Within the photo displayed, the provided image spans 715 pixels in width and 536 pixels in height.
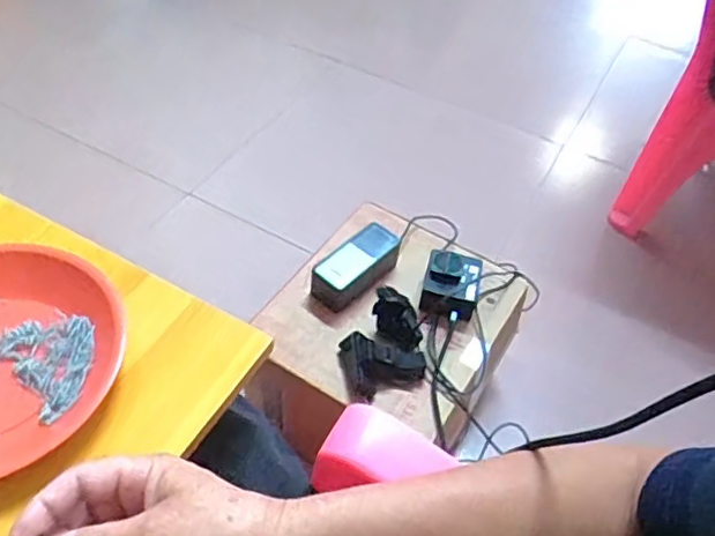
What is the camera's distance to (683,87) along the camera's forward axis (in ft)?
3.840

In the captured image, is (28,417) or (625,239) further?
(625,239)

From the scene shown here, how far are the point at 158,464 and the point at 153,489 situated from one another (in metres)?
0.013

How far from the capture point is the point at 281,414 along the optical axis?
0.855 m

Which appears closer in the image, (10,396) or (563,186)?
(10,396)

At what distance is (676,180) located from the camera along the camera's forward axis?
131.1 cm

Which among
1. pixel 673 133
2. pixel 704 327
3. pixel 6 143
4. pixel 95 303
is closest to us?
pixel 95 303

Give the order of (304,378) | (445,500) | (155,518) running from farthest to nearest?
(304,378) → (445,500) → (155,518)

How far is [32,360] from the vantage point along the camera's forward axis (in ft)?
1.535

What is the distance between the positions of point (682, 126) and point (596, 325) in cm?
42.2

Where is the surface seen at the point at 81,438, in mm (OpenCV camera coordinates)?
(-186, 115, 438)

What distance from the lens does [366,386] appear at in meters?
0.778

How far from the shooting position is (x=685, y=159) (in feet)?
4.204

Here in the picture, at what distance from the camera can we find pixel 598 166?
1.702 m

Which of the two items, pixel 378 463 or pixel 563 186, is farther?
pixel 563 186

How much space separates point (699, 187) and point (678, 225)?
0.366ft

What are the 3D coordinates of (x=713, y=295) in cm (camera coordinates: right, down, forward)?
(88.2, 6.7, 161.4)

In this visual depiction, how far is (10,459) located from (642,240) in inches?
51.95

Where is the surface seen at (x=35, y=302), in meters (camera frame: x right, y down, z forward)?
(-0.248, 0.026, 0.501)

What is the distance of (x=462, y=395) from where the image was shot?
0.792 m

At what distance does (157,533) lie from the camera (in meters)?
0.330

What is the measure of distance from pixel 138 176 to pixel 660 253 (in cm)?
115.7

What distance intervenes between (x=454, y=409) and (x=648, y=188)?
2.643ft
